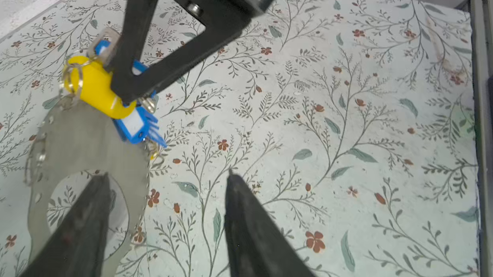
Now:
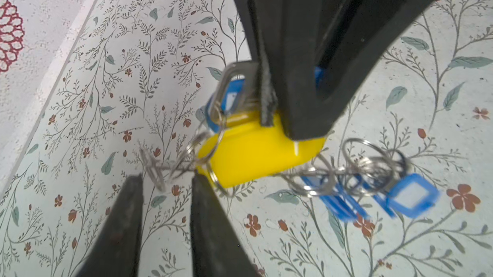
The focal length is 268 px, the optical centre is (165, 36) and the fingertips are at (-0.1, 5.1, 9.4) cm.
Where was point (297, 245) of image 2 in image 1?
[180, 226]
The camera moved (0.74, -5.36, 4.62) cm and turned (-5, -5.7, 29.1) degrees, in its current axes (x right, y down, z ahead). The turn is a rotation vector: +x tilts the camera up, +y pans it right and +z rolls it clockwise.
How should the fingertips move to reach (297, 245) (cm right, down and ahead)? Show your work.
Same point in image 1: (180, 226)
Lens distortion: small
Corrected for the turn = (180, 226) rotated by (5, 5.7, -29.1) degrees = (287, 162)
Parallax in y = 162 - 245 = -83 px
Pixels from centre = 162 - 36 = 126 px
Depth = (focal length * move down - pixels from centre * move ahead) / parallax = (268 * (-5.36) - 126 * 4.62) / (-83) = (-1436.48 - 582.12) / (-83) = -2018.6 / (-83) = 24.3 cm
Right of the camera ~ 12.0 cm
Down from the camera ~ 17.9 cm
From the fingertips = (right, down, depth) - fingertips = (12.0, 17.9, 24.3) - (-0.1, 5.1, 9.4) = (12.1, 12.8, 14.9) cm
Between the fingers? no
